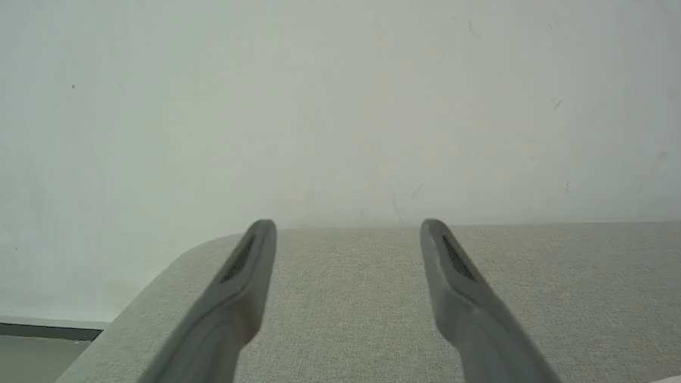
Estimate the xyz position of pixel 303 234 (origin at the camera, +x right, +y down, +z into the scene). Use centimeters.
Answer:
(-4.8, 5.6, 49.9)

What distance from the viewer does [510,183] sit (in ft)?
1.80

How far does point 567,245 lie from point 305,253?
0.28 meters

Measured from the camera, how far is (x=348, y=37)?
1.585 ft

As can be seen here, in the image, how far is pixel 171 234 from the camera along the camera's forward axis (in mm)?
697

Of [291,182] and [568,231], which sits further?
[291,182]

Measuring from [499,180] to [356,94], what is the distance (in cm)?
25.0

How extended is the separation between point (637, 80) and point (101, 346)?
0.69 m

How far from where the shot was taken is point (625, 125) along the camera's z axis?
0.48 metres

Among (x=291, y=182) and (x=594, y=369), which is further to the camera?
(x=291, y=182)

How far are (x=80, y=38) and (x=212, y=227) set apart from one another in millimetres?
351

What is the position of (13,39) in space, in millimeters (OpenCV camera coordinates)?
(-494, -230, 559)

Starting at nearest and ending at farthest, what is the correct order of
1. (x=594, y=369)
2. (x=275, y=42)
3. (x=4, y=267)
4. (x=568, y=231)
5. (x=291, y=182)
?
(x=594, y=369)
(x=568, y=231)
(x=275, y=42)
(x=291, y=182)
(x=4, y=267)

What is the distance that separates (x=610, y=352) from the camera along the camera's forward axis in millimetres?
240

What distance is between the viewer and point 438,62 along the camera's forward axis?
1.575ft

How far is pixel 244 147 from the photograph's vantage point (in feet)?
1.92

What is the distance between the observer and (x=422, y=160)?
21.73 inches

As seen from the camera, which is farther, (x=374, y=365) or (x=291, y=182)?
(x=291, y=182)

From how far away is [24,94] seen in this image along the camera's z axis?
60.0 centimetres

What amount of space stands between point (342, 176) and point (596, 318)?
0.39 metres

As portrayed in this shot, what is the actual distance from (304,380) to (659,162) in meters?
0.56

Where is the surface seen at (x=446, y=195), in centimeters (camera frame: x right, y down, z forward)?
(16.5, 0.6, 57.6)

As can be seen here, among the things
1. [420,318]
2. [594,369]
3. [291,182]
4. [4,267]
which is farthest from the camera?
[4,267]
